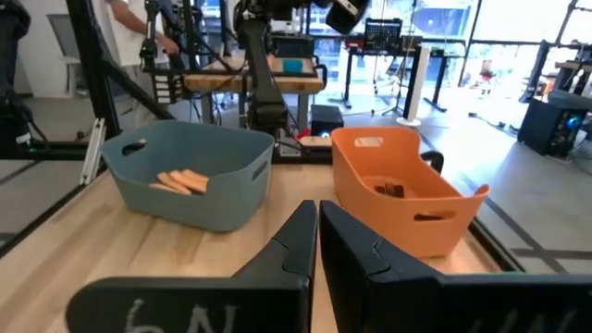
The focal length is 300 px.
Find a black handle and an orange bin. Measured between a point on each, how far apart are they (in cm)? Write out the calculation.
Black handle: pixel (432, 155), depth ≈ 72.8 cm
Orange bin: pixel (420, 214), depth ≈ 39.9 cm
Gap in the image plane ≈ 18.8 cm
Depth gap = 72.8 - 39.9 = 32.9 cm
Total distance = sqrt(gap in the image plane^2 + depth gap^2) = sqrt(18.8^2 + 32.9^2) = 37.9 cm
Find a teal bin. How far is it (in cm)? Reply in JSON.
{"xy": [225, 153], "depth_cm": 61.7}
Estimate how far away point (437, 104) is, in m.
4.78
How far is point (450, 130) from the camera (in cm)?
372.6
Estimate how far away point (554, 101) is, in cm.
308.7
